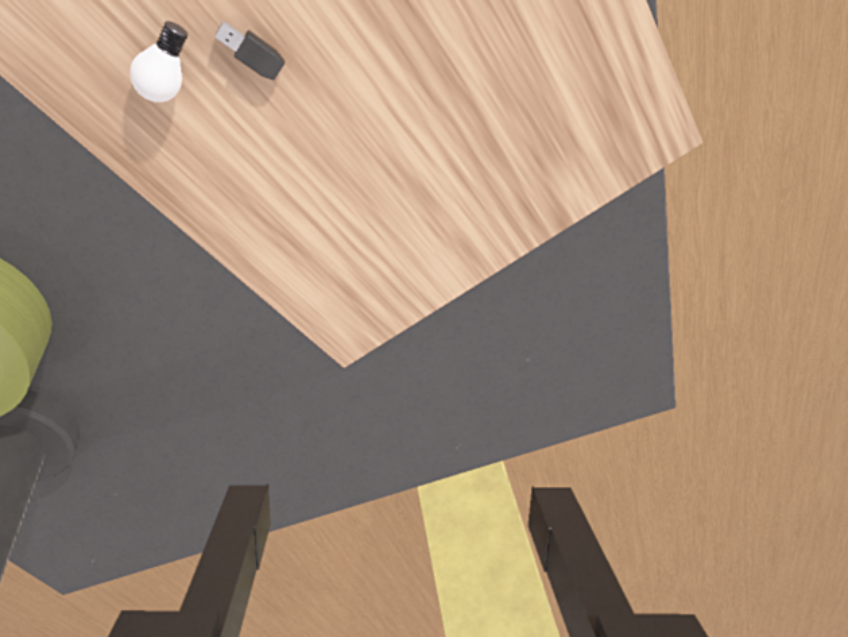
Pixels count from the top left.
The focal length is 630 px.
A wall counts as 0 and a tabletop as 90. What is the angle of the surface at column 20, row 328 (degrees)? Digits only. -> 0
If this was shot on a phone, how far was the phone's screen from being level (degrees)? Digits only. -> 41
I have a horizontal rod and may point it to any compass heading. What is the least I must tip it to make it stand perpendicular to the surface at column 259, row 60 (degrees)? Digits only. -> 90
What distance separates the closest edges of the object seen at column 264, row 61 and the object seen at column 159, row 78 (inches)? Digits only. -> 0.5
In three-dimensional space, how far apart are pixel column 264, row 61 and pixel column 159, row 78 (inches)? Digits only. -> 2.0
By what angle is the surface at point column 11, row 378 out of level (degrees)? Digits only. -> 0
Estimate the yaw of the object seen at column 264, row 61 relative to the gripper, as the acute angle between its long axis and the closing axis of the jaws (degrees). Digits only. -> 38
